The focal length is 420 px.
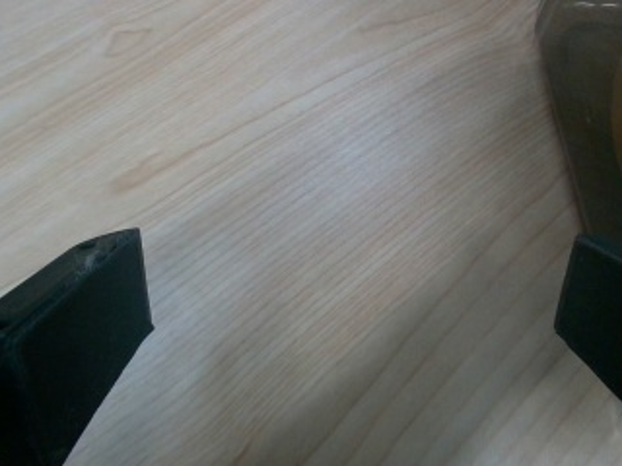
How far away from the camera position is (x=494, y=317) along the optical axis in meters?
0.13

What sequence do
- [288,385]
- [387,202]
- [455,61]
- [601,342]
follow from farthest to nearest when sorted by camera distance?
1. [455,61]
2. [387,202]
3. [288,385]
4. [601,342]

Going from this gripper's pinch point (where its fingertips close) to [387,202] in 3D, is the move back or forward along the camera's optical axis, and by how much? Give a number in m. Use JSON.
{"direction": "forward", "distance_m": 0.032}

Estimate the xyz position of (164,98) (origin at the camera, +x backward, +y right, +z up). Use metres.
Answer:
(-0.161, -0.056, 0.052)

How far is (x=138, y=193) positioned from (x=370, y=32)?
11.5 cm

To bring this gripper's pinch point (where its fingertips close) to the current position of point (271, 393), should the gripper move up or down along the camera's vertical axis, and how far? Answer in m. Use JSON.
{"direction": "down", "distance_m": 0.038}

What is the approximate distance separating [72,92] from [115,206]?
0.181 feet

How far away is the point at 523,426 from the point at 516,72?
13.4 centimetres

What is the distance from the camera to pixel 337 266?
13.6 cm

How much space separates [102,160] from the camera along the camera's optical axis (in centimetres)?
15.0

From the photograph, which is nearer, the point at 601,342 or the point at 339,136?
the point at 601,342

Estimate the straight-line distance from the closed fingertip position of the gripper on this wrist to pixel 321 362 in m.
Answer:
0.03

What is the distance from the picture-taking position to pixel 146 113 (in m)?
0.16

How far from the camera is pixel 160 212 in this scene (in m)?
0.14

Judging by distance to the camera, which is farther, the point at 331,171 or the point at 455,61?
the point at 455,61

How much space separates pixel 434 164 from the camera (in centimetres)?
15.3

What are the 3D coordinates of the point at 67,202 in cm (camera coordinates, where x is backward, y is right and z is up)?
(-14.3, -8.3, 1.0)

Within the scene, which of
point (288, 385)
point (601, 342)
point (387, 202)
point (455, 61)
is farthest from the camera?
point (455, 61)

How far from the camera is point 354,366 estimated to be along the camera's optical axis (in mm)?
124

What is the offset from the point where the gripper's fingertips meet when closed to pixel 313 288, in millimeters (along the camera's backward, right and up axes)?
(-20, -9, -10)

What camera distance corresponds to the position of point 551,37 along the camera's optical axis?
7.07 inches

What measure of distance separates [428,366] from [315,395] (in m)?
0.03

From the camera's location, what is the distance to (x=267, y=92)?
0.537 feet

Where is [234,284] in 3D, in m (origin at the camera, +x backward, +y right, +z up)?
(-0.133, -0.024, -0.016)

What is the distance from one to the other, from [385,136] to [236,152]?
0.06 metres

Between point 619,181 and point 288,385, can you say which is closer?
point 288,385

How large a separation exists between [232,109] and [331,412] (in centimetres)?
11.2
